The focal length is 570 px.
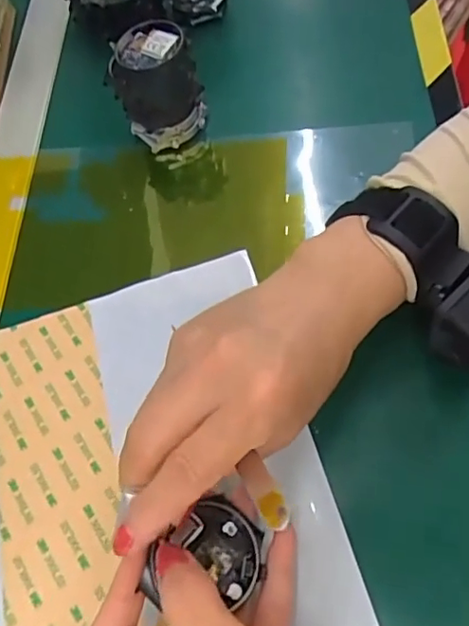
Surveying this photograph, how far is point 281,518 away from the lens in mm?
197

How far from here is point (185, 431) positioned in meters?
0.213

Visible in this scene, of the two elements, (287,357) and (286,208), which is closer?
(287,357)

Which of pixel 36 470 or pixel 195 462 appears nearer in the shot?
pixel 195 462

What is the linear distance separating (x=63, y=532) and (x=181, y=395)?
0.130 metres

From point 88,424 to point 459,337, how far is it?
0.198 m

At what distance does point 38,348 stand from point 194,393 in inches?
6.51

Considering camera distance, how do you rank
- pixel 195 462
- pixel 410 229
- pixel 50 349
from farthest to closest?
pixel 50 349 → pixel 410 229 → pixel 195 462

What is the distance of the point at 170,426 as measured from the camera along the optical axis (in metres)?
0.215

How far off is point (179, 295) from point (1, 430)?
12.2cm

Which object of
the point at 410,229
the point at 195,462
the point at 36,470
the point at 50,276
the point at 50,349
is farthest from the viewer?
the point at 50,276

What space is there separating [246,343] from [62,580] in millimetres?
160

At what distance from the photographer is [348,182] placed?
1.191 ft

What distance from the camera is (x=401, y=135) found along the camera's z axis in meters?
0.373

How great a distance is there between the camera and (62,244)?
381 mm

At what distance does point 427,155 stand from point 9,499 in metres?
0.278

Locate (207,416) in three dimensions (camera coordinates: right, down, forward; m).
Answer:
(-0.010, 0.037, 0.211)

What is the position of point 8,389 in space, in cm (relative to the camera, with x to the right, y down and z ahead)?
(-12.8, 4.3, 33.3)

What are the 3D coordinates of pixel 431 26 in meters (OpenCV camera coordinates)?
(0.151, -0.219, 0.423)

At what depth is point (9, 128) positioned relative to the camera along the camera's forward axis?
458 mm

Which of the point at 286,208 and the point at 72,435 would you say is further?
the point at 286,208

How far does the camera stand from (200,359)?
21.5cm

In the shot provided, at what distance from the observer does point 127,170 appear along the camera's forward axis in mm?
401
